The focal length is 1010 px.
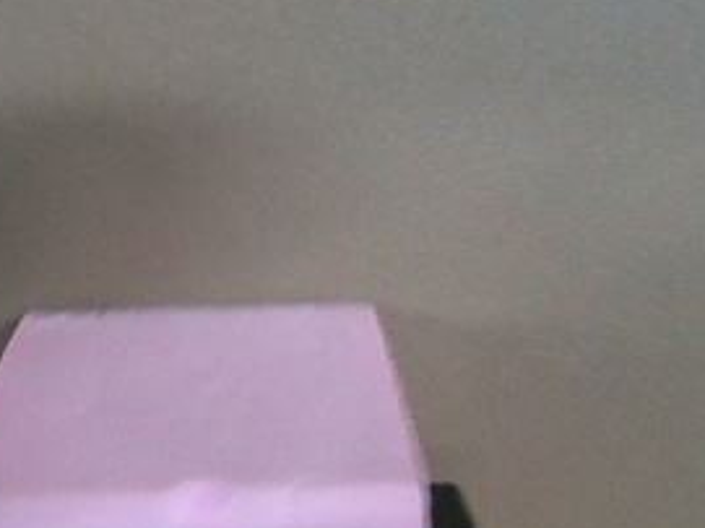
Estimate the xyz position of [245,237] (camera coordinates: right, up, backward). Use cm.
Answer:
(-1.9, 0.5, -17.5)

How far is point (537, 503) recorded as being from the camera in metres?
0.200

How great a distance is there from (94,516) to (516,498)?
97mm

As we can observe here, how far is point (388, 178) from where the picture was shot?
0.175 m

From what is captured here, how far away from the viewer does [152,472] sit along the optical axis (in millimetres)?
133

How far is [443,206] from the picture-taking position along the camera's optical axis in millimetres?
178

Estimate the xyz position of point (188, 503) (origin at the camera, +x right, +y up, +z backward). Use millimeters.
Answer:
(-21, -30, -128)

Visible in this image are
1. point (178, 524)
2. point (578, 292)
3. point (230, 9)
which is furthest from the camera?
point (578, 292)

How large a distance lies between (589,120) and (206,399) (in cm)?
8.0

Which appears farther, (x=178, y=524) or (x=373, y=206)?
(x=373, y=206)

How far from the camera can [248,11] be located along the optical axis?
0.162 metres

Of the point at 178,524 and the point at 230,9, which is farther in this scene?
the point at 230,9

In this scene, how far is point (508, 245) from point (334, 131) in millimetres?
37

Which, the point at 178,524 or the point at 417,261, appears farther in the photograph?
the point at 417,261

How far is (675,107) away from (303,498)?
9.5 cm

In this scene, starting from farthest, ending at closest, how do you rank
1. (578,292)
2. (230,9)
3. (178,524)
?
(578,292) > (230,9) > (178,524)

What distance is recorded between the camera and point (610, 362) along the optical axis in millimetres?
191

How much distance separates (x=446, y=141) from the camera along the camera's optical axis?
0.174 m

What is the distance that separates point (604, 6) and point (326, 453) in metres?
0.088

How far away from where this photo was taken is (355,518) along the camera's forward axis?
0.129 m

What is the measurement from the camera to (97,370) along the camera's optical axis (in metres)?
0.158

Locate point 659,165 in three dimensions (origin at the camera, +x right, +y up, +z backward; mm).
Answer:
(53, 18, -180)

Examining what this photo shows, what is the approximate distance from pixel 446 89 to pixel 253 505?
0.256ft
